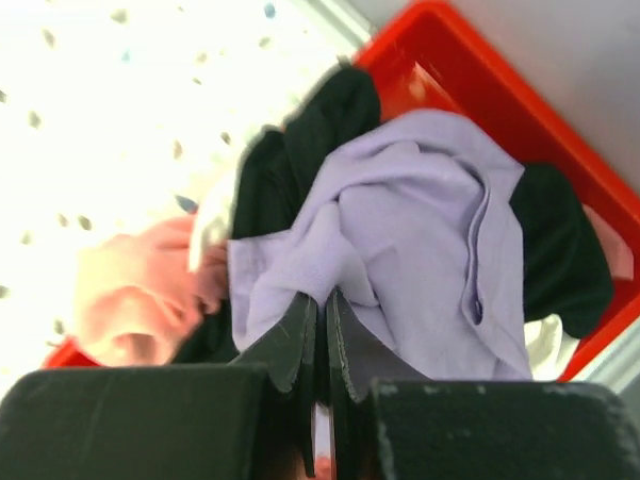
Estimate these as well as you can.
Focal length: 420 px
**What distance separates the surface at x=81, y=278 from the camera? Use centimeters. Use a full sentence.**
The surface at x=81, y=278 lies at roughly 27.5 centimetres from the camera.

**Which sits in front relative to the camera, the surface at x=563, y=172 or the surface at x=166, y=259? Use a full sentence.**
Of the surface at x=563, y=172 and the surface at x=166, y=259, nearest the camera position is the surface at x=166, y=259.

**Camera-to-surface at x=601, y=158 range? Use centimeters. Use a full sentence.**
The camera sees the surface at x=601, y=158 at a depth of 31.4 centimetres.

